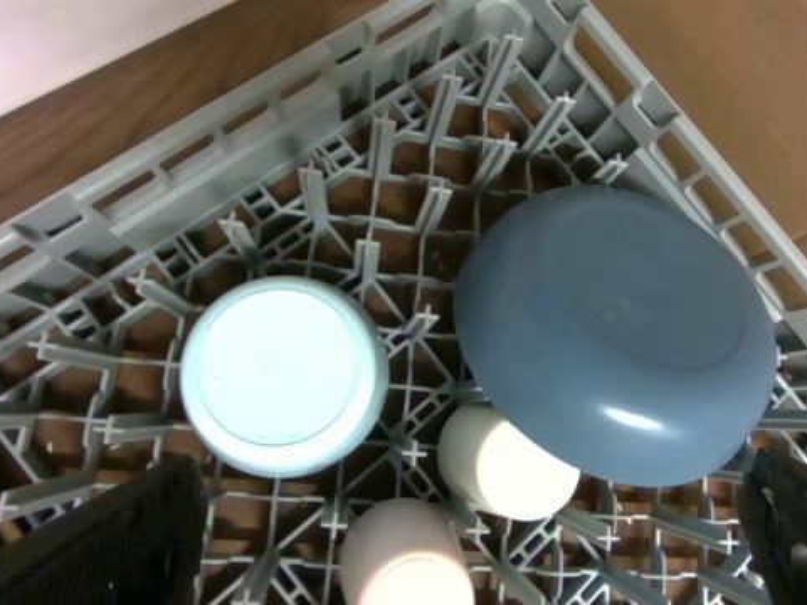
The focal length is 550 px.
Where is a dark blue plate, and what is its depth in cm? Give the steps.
Position in the image: (616, 338)
Edges: (481, 238), (751, 430)
Apparent size = sqrt((751 - 481)^2 + (430 - 238)^2) = 331 px
Real size: about 18.1 cm
Depth = focal length * real size / apparent size = 550 * 18.1 / 331 = 30.1 cm
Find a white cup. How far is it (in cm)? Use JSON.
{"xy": [506, 462], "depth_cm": 28.4}
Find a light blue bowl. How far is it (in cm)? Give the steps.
Position in the image: (286, 373)
Edges: (210, 449), (356, 304)
Apparent size = sqrt((356 - 210)^2 + (449 - 304)^2) = 206 px
Real size: about 10.2 cm
Depth = focal length * real size / apparent size = 550 * 10.2 / 206 = 27.2 cm
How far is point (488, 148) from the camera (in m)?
0.368
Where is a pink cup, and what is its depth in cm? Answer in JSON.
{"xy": [406, 563], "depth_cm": 26.0}
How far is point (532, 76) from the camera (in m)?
0.431
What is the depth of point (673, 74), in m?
0.386
